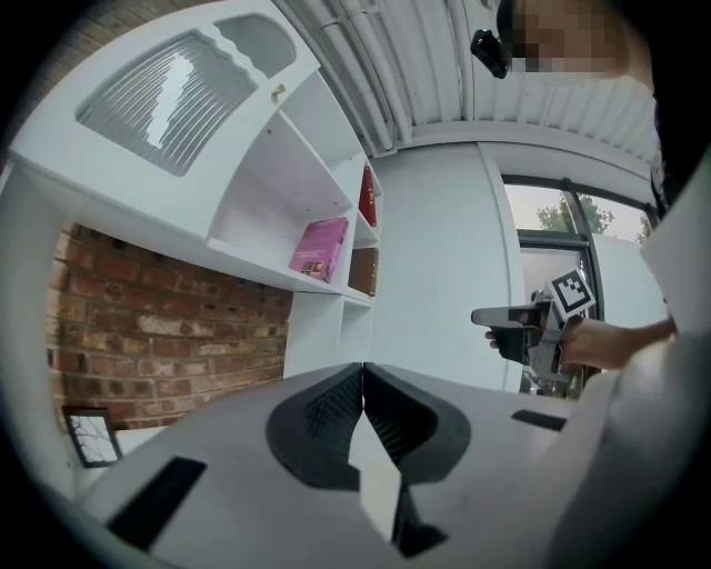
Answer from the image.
**Question:** Work out whether the spot at pixel [302, 386] or the spot at pixel [469, 232] is the more distant one. Format: JSON
**Answer:** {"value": "spot at pixel [469, 232]"}

**Question:** Farther one, the spot at pixel [448, 196] or the spot at pixel [239, 199]? Format: JSON
**Answer:** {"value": "spot at pixel [448, 196]"}

**Question:** what depth is the spot at pixel [512, 235] at
[inches] Format: JSON
**Answer:** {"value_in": 32.8}

**Question:** So how far away from us is the spot at pixel [404, 322] in this picture? [inches] Format: JSON
**Answer:** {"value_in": 39.7}

